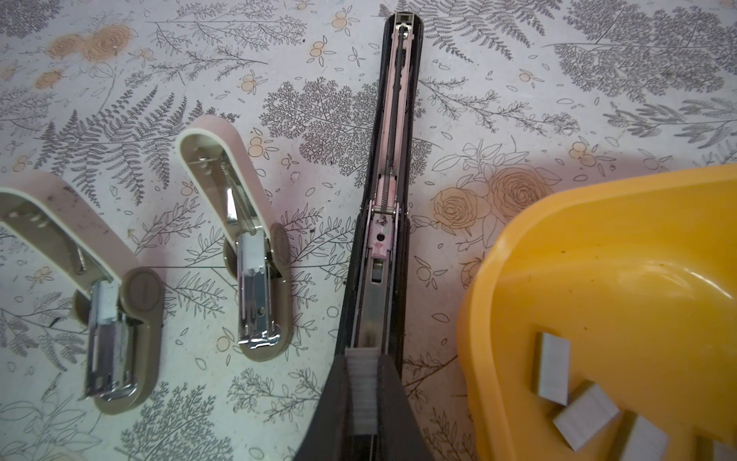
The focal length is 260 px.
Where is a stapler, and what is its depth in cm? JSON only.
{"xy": [211, 149], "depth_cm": 10.6}
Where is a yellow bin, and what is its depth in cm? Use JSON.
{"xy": [610, 269], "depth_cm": 13.9}
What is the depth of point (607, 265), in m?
0.14
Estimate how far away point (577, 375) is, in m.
0.12
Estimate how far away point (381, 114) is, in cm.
15.4
